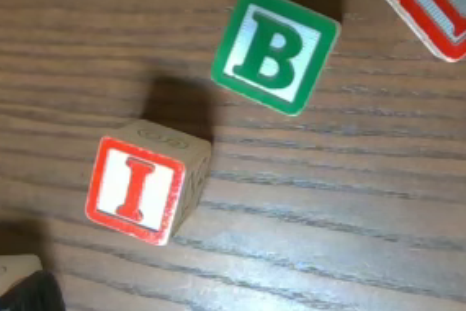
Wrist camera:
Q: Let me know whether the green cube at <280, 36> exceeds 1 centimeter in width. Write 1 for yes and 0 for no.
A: 1
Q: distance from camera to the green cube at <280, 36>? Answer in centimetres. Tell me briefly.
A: Roughly 15.3 centimeters from the viewpoint.
